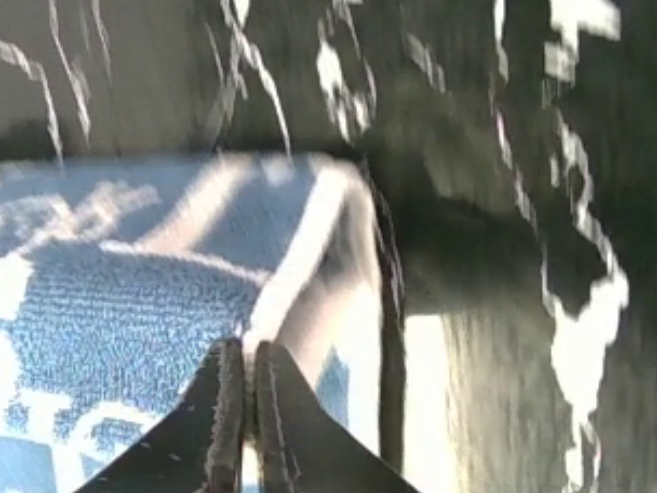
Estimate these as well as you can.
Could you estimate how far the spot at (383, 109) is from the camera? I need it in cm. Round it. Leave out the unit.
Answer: 20
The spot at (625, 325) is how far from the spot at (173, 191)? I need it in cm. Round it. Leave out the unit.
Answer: 10
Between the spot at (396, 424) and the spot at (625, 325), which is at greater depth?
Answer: spot at (396, 424)
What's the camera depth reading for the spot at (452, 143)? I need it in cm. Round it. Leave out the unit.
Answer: 19
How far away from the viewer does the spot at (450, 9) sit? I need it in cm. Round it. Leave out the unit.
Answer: 19
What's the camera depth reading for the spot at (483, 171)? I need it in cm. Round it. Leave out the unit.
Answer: 19
